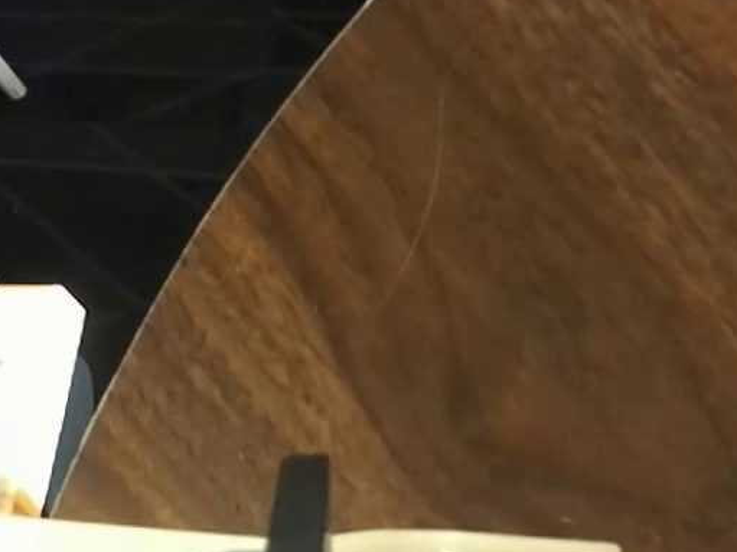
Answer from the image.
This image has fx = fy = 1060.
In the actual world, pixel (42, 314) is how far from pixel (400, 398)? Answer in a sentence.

As the crow flies, pixel (42, 314) to pixel (400, 398) is 0.362 metres.

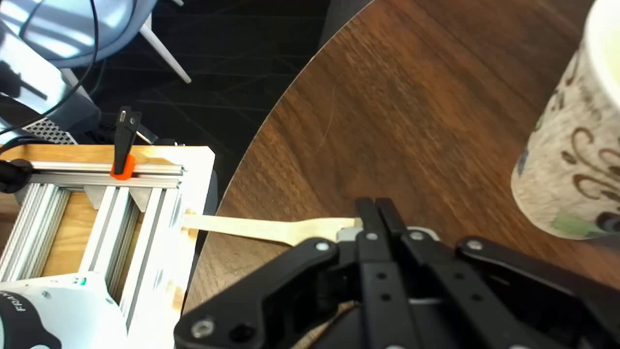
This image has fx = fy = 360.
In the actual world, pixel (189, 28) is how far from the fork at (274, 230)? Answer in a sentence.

As the crow flies, pixel (189, 28) to the fork at (274, 230) is 1.814 metres.

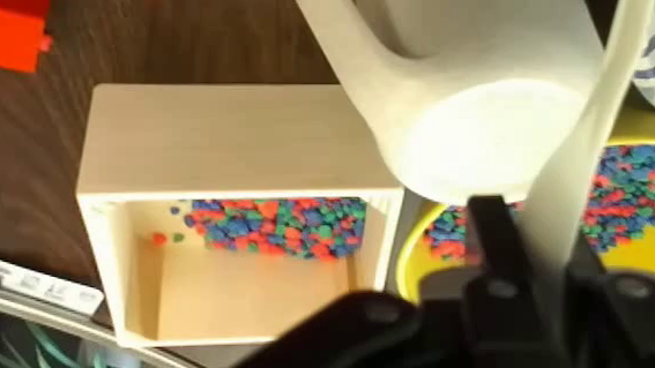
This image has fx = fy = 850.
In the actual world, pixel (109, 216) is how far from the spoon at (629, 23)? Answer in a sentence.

As the crow flies, pixel (109, 216) to the spoon at (629, 23) is 0.270 metres.

